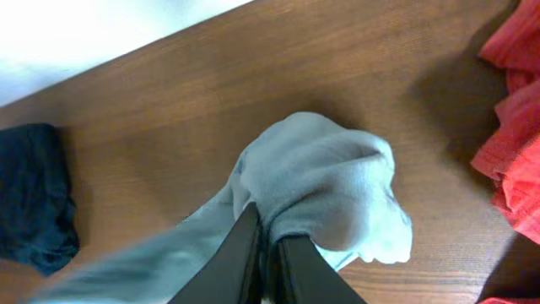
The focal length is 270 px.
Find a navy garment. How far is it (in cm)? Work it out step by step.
Location: (38, 235)
Endpoints: (39, 124), (39, 270)
Size in the image = 270 - 124 = 146 px
Actual size ≈ 29.0 cm
Distance = focal length · actual size / size in the image = 270 · 29.0 / 146 = 53.6 cm
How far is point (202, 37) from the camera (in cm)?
44.4
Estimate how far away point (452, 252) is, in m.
0.31
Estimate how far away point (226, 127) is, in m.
0.43
